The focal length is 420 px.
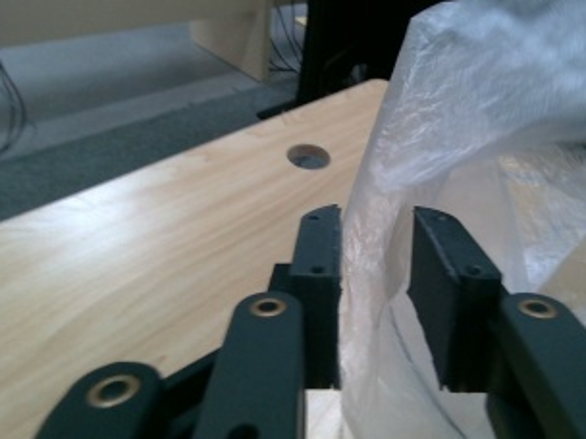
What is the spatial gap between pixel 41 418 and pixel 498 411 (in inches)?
10.72

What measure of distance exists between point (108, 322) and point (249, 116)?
1.587 metres

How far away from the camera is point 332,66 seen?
5.322ft

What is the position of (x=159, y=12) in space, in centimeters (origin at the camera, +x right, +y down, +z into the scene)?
(-47.9, -75.1, 156.7)

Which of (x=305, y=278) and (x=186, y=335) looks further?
(x=186, y=335)

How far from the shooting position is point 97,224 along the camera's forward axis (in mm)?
372

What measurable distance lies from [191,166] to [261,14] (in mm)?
1647

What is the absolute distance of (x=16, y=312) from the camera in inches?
12.02

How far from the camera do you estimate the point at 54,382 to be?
272 mm

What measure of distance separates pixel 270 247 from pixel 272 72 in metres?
1.931

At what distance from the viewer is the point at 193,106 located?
1821 millimetres

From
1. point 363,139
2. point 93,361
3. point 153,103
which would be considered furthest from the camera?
point 153,103

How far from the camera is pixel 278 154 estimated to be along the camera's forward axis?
469 mm

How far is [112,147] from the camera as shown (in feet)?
5.100

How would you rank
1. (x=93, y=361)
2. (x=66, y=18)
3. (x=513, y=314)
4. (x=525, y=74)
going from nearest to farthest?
(x=513, y=314) < (x=525, y=74) < (x=93, y=361) < (x=66, y=18)

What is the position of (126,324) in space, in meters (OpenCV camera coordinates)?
(-0.114, 0.073, 0.304)

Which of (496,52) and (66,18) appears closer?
(496,52)

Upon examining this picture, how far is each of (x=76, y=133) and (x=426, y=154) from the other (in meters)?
1.685

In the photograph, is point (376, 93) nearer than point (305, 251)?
No

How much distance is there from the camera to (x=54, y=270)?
333mm

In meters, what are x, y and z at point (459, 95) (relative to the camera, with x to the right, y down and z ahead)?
(0.064, -0.048, 0.154)

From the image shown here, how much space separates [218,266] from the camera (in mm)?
347

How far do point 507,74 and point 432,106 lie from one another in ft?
0.110
